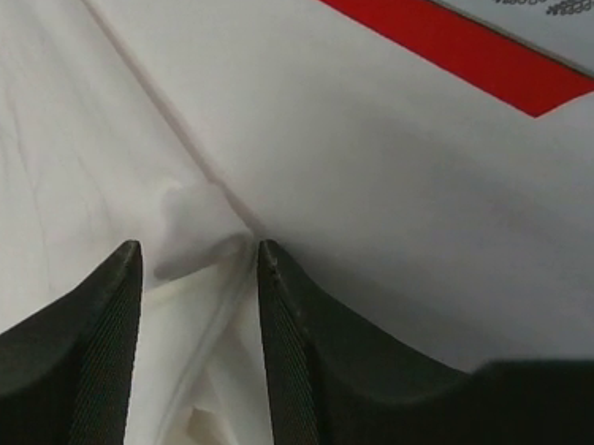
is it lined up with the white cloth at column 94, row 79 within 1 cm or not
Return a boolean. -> false
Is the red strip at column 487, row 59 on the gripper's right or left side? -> My answer: right.
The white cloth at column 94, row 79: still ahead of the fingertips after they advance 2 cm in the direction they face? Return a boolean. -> true
